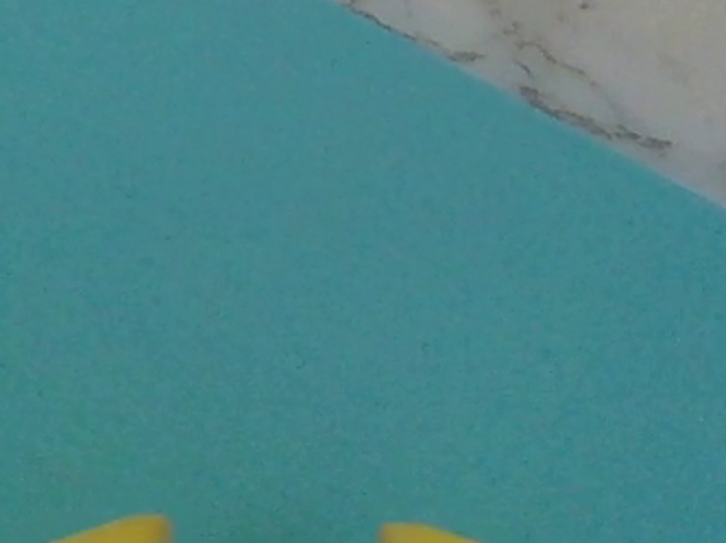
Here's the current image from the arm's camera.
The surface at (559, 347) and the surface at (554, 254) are 1.6 cm apart.
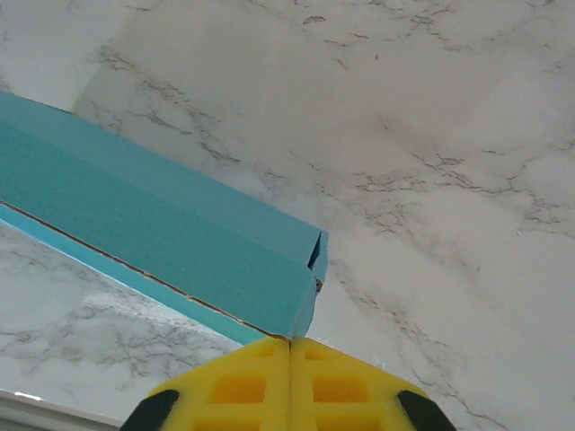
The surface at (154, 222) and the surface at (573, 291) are 27.0 cm apart.
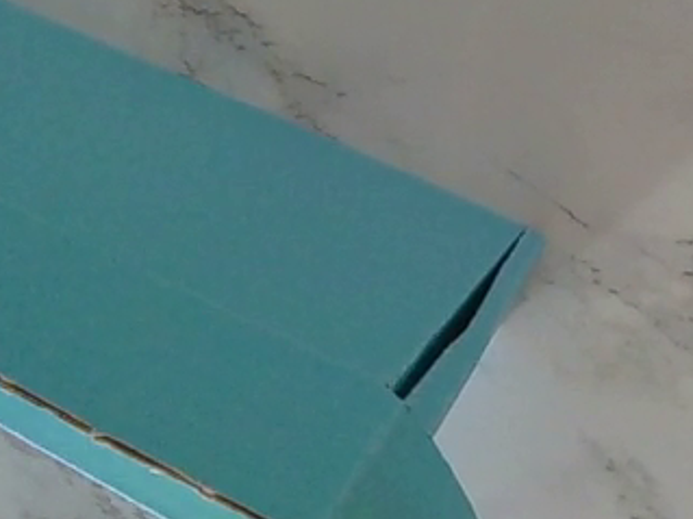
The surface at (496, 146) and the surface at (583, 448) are 8.4 cm apart.
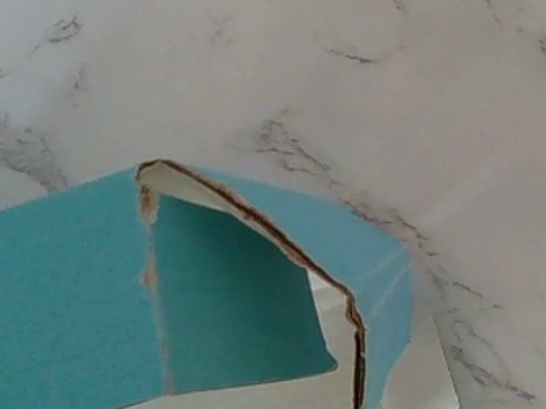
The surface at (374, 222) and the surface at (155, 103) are 8.7 cm apart.
